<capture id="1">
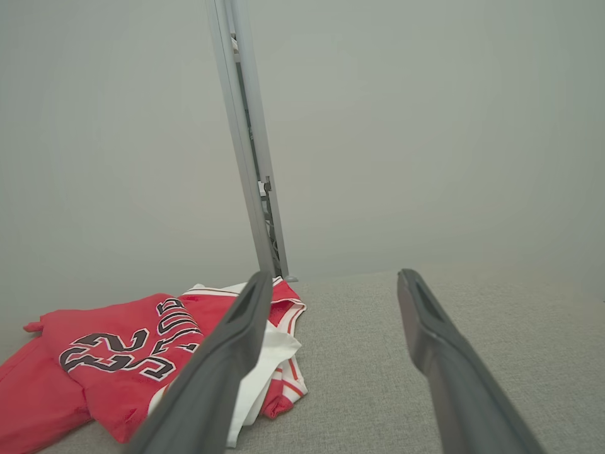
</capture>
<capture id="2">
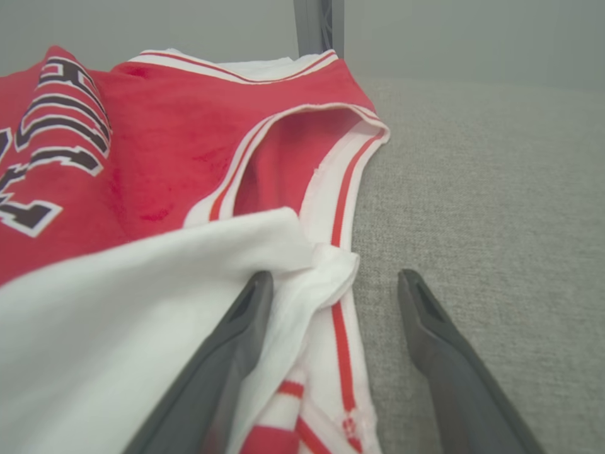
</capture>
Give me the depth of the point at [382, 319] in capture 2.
99 mm.
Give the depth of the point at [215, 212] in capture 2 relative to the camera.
115 mm.
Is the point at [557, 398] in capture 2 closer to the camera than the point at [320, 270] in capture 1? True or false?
True.
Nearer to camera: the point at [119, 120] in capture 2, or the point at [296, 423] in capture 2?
The point at [296, 423] in capture 2.
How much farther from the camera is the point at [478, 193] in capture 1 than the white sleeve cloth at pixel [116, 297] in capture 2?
623 mm.
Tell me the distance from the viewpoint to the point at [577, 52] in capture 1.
610 mm.
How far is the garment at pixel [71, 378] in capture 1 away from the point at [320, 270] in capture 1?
546 mm.
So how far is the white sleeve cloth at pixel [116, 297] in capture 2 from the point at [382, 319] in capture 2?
76 mm.
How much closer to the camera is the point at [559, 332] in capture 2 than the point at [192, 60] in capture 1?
587 mm.
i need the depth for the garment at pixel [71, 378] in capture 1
315 mm.
